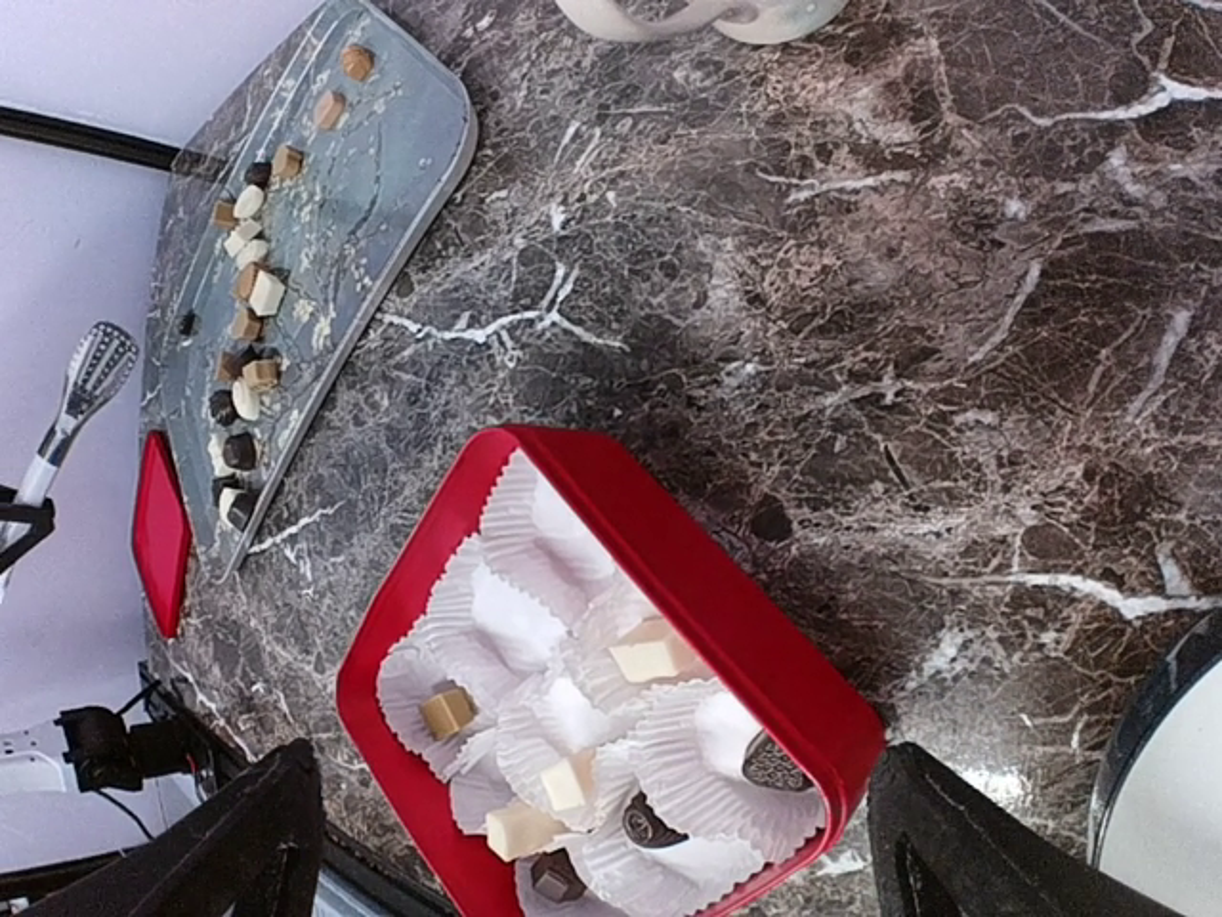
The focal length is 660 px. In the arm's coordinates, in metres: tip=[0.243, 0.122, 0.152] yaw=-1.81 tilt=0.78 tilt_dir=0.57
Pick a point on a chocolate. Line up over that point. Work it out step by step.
Chocolate: at (646, 830)
Where the gripper would land: (840, 629)
Error right in the picture ~ -0.067 m
Error up in the picture ~ -0.086 m
Picture right, in the arm's axes = (cos(yaw), sin(yaw)) = (cos(-1.81), sin(-1.81)) = (-0.237, -0.972)
Picture up, in the arm's axes = (-sin(yaw), cos(yaw)) = (0.972, -0.237)
Move = error right * picture right + error up * picture up = -0.067 * (-0.237, -0.972) + (-0.086) * (0.972, -0.237) = (-0.068, 0.086) m
Target = tip + move = (0.243, 0.122) + (-0.068, 0.086) = (0.175, 0.208) m
Distance to move = sqrt((-0.068)**2 + 0.086**2) = 0.110 m
Lined up before the move (within 0.02 m)? 0.110 >= 0.02, so no
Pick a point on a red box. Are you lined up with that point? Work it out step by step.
Red box: at (812, 711)
Where the gripper would land: (840, 629)
Error right in the picture ~ 0.002 m
Error up in the picture ~ -0.017 m
Picture right, in the arm's axes = (cos(yaw), sin(yaw)) = (cos(-1.81), sin(-1.81)) = (-0.237, -0.972)
Picture up, in the arm's axes = (-sin(yaw), cos(yaw)) = (0.972, -0.237)
Move = error right * picture right + error up * picture up = 0.002 * (-0.237, -0.972) + (-0.017) * (0.972, -0.237) = (-0.017, 0.002) m
Target = tip + move = (0.243, 0.122) + (-0.017, 0.002) = (0.226, 0.124) m
Distance to move = sqrt((-0.017)**2 + 0.002**2) = 0.017 m
Lined up (within 0.02 m)? 0.017 < 0.02, so yes
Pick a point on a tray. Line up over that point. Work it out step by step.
Tray: at (346, 224)
Where the gripper would land: (840, 629)
Error right in the picture ~ -0.301 m
Error up in the picture ~ 0.225 m
Picture right, in the arm's axes = (cos(yaw), sin(yaw)) = (cos(-1.81), sin(-1.81)) = (-0.237, -0.972)
Picture up, in the arm's axes = (-sin(yaw), cos(yaw)) = (0.972, -0.237)
Move = error right * picture right + error up * picture up = -0.301 * (-0.237, -0.972) + 0.225 * (0.972, -0.237) = (0.290, 0.239) m
Target = tip + move = (0.243, 0.122) + (0.290, 0.239) = (0.533, 0.361) m
Distance to move = sqrt(0.290**2 + 0.239**2) = 0.376 m
Lined up before the move (within 0.02 m)? 0.376 >= 0.02, so no
